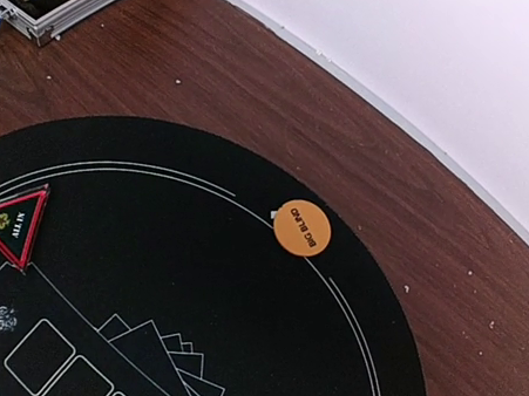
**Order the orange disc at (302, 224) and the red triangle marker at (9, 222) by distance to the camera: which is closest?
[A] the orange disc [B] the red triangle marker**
[B]

